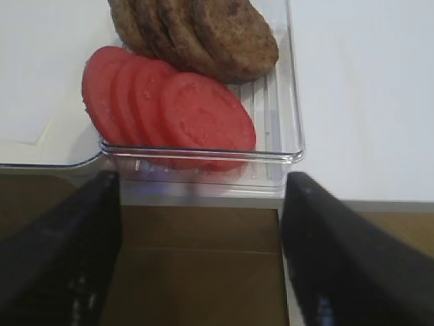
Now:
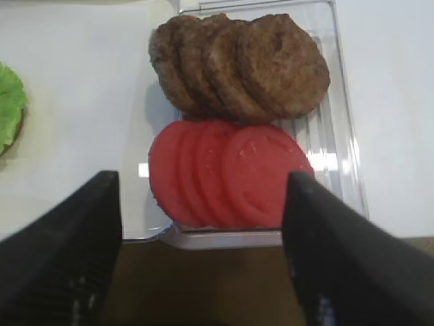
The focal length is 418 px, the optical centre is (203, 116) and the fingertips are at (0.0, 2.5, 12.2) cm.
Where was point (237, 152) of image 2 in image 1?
[179, 89]
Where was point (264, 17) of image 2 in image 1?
out of view
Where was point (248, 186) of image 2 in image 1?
[186, 119]
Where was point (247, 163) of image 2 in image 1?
[189, 101]
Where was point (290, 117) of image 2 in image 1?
[237, 76]
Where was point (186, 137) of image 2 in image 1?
[128, 63]
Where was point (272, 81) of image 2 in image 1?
[223, 33]
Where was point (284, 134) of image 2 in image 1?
[228, 92]
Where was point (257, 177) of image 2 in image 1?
[197, 116]
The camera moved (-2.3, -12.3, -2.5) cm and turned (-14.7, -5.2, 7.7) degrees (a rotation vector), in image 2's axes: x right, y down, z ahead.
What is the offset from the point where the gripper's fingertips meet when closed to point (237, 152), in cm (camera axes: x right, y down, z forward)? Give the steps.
Match in image 1: (179, 89)
Lens distortion: small
Without the rotation = (179, 89) rotated by (14.7, 5.2, -7.7) degrees = (206, -22)
Shift in y = -22 − 152 = -174 px
Pixels from centre = -22 − 116 = -138 px
Depth = (focal length × move down − pixels from centre × move ahead) / shift = (418 × (-12.3) − (-138) × (-2.5)) / (-174) = (-5141.4 − 345) / (-174) = -5486.4 / (-174) = 31.5 cm
Right of the camera = (x − centre x) × depth / focal length = (237 − 203) × 31.5 / 418 = 2.6 cm
Down from the camera = (y − centre y) × depth / focal length = (152 − 116) × 31.5 / 418 = 2.7 cm
From the fingertips = (right, down, depth) − fingertips = (2.6, 2.7, 31.5) − (0.0, 2.5, 12.2) = (2.6, 0.2, 19.3) cm
Between the fingers? no
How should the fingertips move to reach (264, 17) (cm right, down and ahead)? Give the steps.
Match in image 1: out of view, so can't triangulate
Estimated depth ≈ 34.4 cm
Right of the camera = (x − centre x) × depth / focal length = (264 − 203) × 34.4 / 418 = 5.0 cm
Down from the camera = (y − centre y) × depth / focal length = (17 − 116) × 34.4 / 418 = -8.1 cm
From the fingertips = (right, down, depth) − fingertips = (5.0, -8.1, 34.4) − (0.0, 2.5, 12.2) = (5.0, -10.6, 22.2) cm
Between the fingers? no
